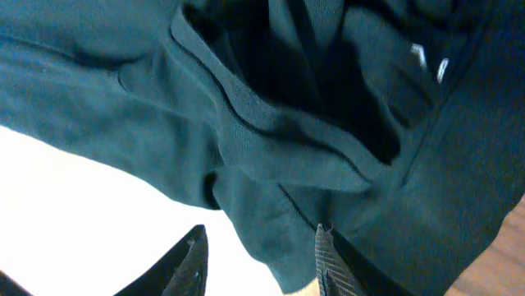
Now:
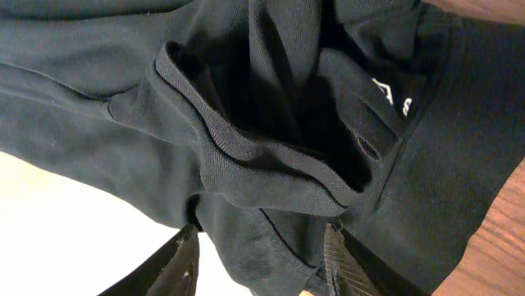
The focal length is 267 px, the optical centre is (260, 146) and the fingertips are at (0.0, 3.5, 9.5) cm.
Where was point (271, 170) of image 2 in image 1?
[292, 141]
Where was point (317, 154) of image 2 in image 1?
[341, 124]
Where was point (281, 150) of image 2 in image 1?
[304, 118]
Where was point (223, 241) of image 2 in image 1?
[241, 218]
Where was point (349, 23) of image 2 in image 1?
out of view
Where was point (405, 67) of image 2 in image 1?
[441, 26]
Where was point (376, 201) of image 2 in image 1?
[404, 176]
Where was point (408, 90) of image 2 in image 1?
[444, 51]
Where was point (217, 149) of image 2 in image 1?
[237, 117]
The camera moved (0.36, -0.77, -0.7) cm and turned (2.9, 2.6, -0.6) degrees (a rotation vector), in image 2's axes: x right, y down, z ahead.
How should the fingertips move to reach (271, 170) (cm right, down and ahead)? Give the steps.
In image 1: (292, 141)
Lens distortion: small
Without the rotation = (292, 141) rotated by (-2.9, -2.6, 0.6) degrees = (280, 155)
Disparity in y = 155 - 170 = -15 px
Pixels from centre = 155 - 146 = 9 px
Depth = (focal length · move down - pixels from centre · move ahead) / disparity = (267 · (-0.77) - 9 · (-0.7)) / (-15) = (-205.59 - (-6.3)) / (-15) = -199.29 / (-15) = 13.3 cm
Right of the camera = (x - centre x) · depth / focal length = (271 - 260) · 13.3 / 267 = 0.5 cm
Down from the camera = (y - centre y) · depth / focal length = (170 - 146) · 13.3 / 267 = 1.2 cm
From the fingertips = (right, down, depth) - fingertips = (0.5, 1.2, 13.3) - (0.0, 3.5, 9.5) = (0.5, -2.3, 3.8) cm
Between the fingers? no
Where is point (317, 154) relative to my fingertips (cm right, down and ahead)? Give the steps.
In image 1: (341, 124)
Lens distortion: small
Without the rotation = (341, 124) rotated by (-2.9, -2.6, 0.6) degrees = (328, 139)
Disparity in y = 139 - 154 = -15 px
Pixels from centre = 139 - 146 = -7 px
Depth = (focal length · move down - pixels from centre · move ahead) / disparity = (267 · (-0.77) - (-7) · (-0.7)) / (-15) = (-205.59 - 4.9) / (-15) = -210.49 / (-15) = 14.0 cm
Right of the camera = (x - centre x) · depth / focal length = (317 - 260) · 14.0 / 267 = 3.0 cm
Down from the camera = (y - centre y) · depth / focal length = (154 - 146) · 14.0 / 267 = 0.4 cm
From the fingertips = (right, down, depth) - fingertips = (3.0, 0.4, 14.0) - (0.0, 3.5, 9.5) = (3.0, -3.1, 4.5) cm
Between the fingers? no
